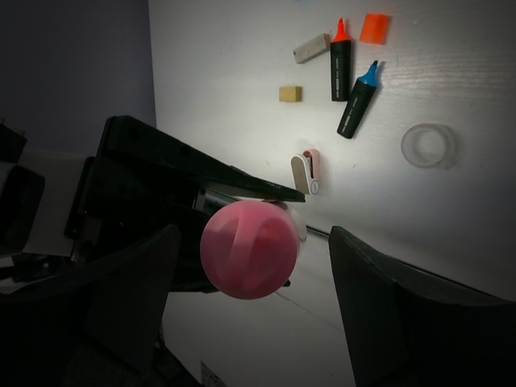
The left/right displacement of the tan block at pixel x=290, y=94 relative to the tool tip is 41 mm to the right.
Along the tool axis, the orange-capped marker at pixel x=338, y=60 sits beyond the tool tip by 300 mm.
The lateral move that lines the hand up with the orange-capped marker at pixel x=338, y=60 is 97 mm to the right.
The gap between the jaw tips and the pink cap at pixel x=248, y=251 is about 20 mm.
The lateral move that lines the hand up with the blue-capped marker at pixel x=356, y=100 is 117 mm to the right.
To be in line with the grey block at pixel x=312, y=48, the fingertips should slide 67 mm to the right.
